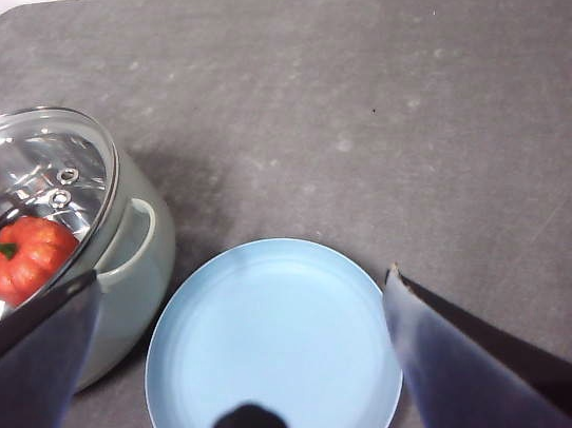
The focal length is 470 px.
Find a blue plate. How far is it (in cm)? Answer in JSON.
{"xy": [274, 328], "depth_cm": 39.4}
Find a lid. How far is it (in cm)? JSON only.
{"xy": [42, 162], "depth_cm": 46.5}
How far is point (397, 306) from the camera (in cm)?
12.0
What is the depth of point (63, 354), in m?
0.11
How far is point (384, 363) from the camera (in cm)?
34.7
